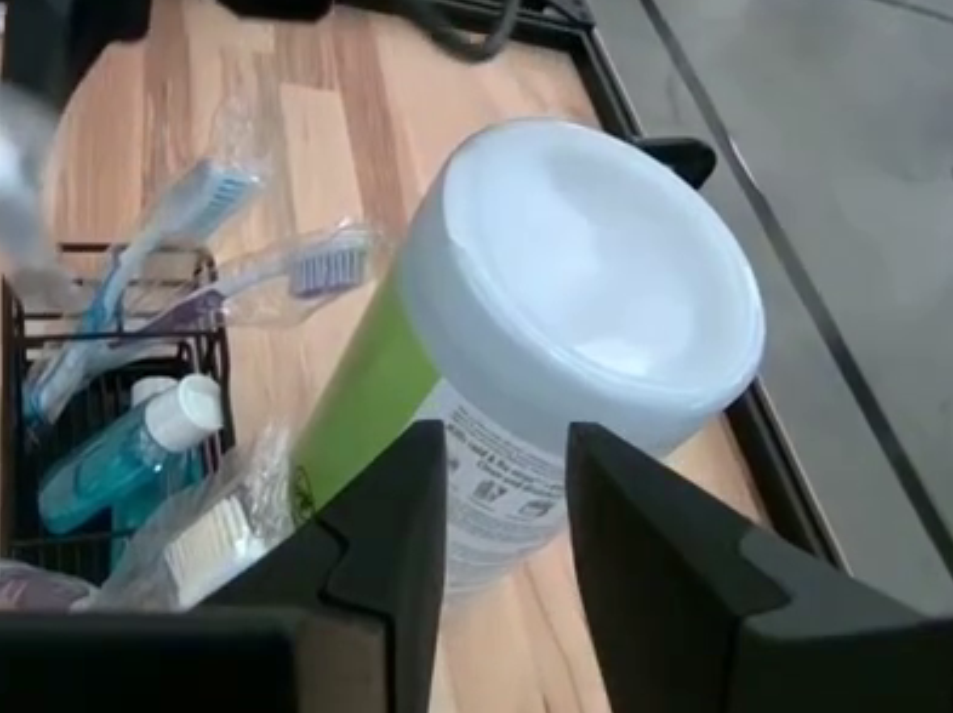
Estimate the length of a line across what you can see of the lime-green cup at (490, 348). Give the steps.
True size: about 9.2 cm
Opposite edges: (383, 287), (671, 452)
Size in the image = sqrt((671 - 383)^2 + (452 - 287)^2) = 332 px
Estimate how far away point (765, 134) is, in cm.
268.0
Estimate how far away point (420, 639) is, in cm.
7.8
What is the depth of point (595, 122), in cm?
65.1
